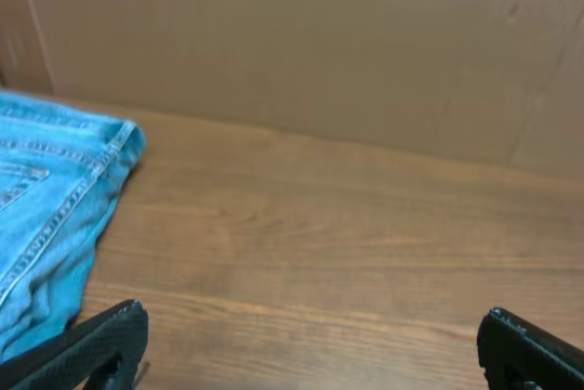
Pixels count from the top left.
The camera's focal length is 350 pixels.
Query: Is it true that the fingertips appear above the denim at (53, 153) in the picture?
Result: no
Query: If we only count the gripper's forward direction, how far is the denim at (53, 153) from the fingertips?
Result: 0.260m
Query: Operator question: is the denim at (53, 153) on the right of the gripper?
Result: no
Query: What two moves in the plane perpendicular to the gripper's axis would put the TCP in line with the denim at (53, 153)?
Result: 0.263m left / 0.043m down
